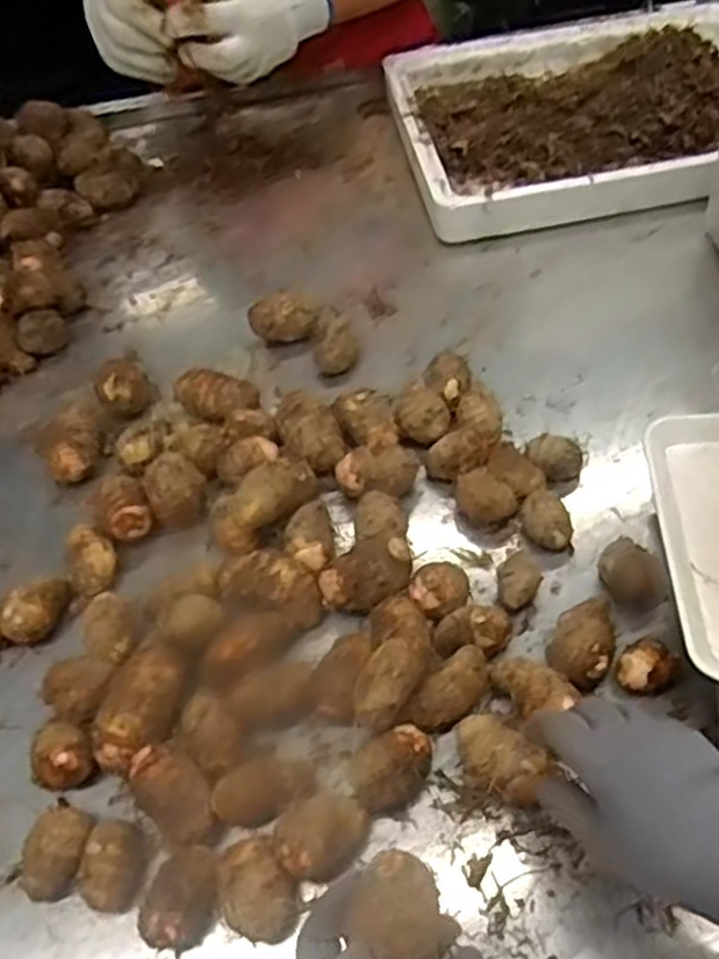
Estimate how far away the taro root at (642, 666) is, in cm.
59.4
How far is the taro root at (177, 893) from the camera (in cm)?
51.8
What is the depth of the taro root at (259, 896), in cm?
52.0
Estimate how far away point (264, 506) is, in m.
0.621
